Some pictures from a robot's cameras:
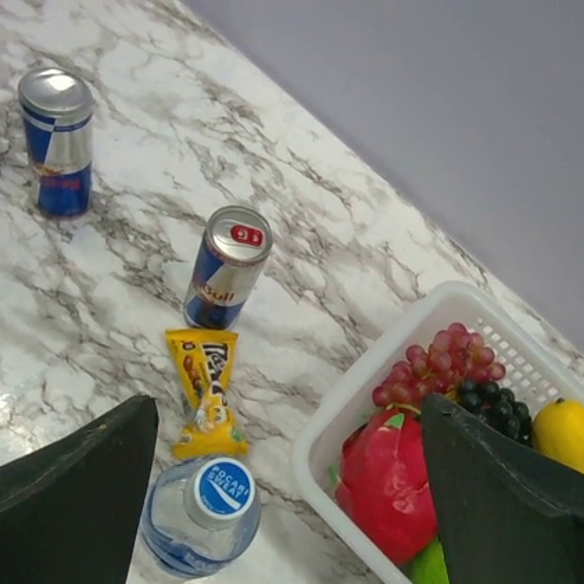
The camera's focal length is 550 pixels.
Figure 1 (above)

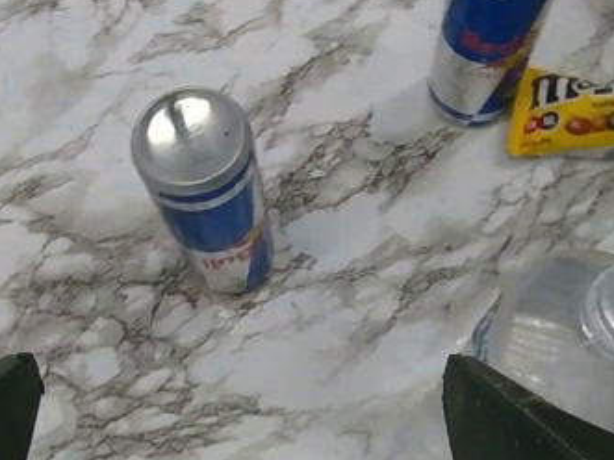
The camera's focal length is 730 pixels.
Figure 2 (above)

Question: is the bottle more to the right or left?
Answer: Right

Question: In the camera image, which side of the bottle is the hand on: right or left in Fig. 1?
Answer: Right

